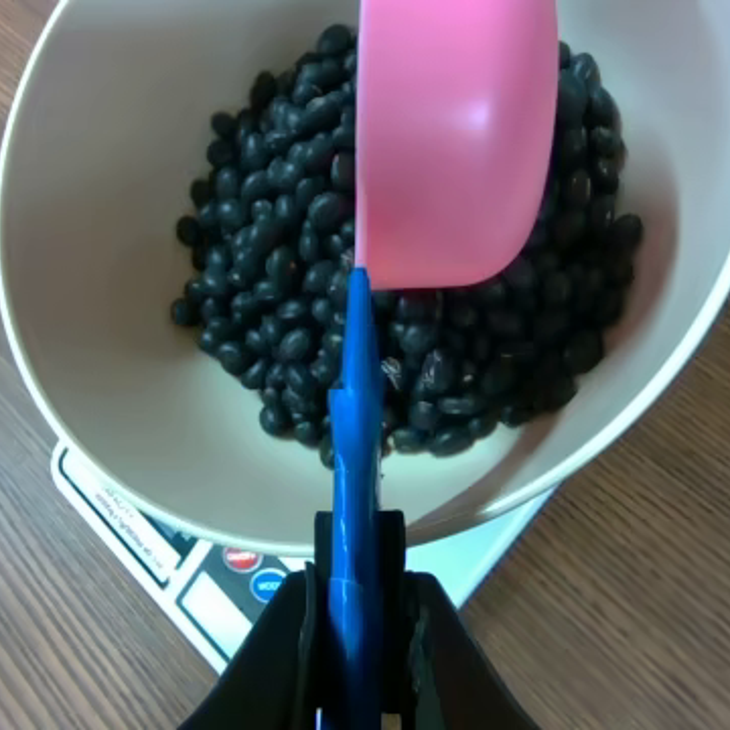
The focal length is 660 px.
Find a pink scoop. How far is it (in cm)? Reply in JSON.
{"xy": [459, 63], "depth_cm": 10.4}
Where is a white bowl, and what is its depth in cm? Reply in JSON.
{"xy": [142, 63], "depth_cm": 18.3}
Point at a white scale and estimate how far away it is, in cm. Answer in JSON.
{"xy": [211, 585], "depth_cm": 21.9}
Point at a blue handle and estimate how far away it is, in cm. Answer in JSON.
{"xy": [355, 607], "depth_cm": 8.0}
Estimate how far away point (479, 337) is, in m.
0.166
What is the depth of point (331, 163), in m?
0.178
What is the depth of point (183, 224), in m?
0.205
